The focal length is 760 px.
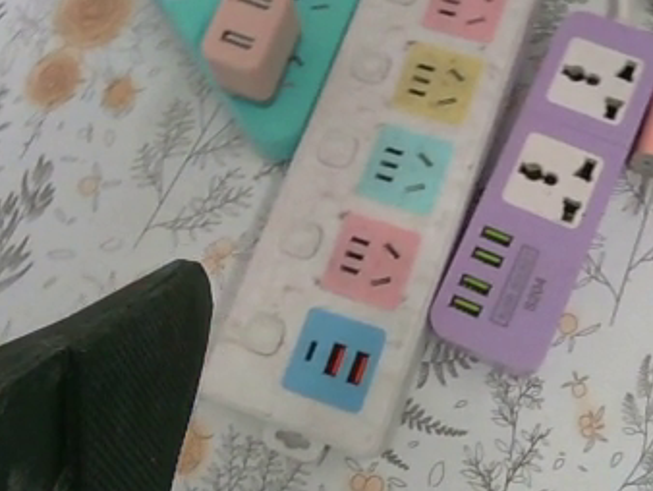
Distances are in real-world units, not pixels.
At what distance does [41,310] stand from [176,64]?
0.135 meters

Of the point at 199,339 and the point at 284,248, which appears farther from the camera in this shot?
the point at 284,248

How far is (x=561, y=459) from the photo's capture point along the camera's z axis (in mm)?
309

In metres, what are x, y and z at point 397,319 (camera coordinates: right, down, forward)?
(0.029, 0.030, 0.307)

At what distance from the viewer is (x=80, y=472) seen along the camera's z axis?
10.6 centimetres

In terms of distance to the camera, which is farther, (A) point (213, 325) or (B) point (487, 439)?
(A) point (213, 325)

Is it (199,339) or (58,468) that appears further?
(199,339)

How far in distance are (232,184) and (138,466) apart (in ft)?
0.836

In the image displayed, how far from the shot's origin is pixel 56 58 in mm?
409

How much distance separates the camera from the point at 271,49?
0.303 metres

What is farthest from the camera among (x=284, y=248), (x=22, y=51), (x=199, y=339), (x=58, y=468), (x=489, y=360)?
(x=22, y=51)

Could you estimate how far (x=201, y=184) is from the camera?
374 millimetres

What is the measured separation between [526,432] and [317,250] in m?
0.115

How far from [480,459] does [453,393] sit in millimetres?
29

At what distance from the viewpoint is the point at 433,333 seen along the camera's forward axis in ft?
1.090

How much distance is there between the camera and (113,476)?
116mm

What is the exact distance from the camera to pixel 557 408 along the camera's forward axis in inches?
12.35

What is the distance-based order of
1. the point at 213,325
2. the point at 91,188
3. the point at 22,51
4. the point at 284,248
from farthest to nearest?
the point at 22,51 → the point at 91,188 → the point at 213,325 → the point at 284,248

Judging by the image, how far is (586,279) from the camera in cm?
32.3

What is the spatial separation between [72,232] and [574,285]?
0.237m

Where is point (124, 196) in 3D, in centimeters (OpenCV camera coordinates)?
(-9.6, -2.5, 38.1)

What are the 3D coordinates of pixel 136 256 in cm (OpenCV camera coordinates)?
(-8.8, 0.4, 37.2)

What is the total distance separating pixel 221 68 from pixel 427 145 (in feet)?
0.299
